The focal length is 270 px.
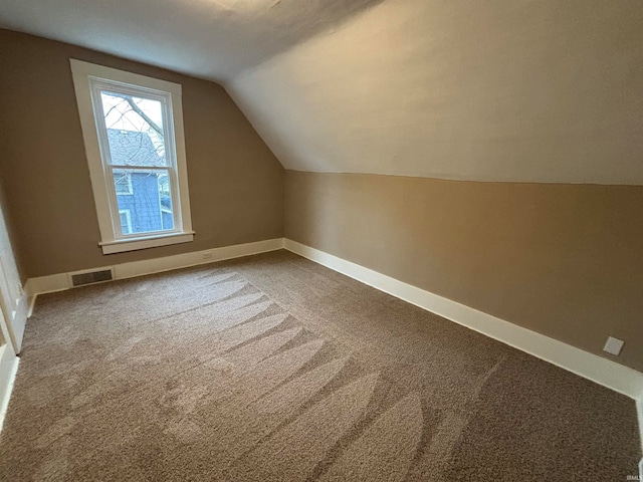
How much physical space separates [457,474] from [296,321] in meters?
1.40

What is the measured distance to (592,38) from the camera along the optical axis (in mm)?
1113

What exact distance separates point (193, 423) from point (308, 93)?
251 cm

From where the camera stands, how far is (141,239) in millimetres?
2959

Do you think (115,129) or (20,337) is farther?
(115,129)

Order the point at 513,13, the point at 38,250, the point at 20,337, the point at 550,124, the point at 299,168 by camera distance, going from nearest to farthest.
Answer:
the point at 513,13 → the point at 550,124 → the point at 20,337 → the point at 38,250 → the point at 299,168

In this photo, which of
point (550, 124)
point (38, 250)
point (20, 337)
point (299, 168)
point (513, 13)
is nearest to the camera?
point (513, 13)

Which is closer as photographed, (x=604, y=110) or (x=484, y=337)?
(x=604, y=110)

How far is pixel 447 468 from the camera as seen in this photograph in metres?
1.20

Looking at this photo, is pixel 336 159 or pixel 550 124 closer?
pixel 550 124

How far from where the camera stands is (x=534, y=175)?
6.04 feet

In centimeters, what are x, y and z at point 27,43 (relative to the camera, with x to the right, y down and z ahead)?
(-235, -158, 216)

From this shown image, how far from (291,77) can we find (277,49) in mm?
271

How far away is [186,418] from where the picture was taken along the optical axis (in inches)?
54.3

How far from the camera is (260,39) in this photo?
77.1 inches

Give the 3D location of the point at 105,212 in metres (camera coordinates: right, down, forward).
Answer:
(-2.16, -0.29, 2.71)

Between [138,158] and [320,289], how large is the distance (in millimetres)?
2382

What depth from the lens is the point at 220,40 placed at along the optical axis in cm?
204

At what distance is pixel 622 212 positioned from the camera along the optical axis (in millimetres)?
1595

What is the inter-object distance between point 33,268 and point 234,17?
277cm

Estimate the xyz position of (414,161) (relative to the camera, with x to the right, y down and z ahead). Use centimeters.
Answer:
(82, -70, 238)

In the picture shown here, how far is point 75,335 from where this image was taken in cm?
197

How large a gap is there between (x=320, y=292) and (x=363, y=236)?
82 cm
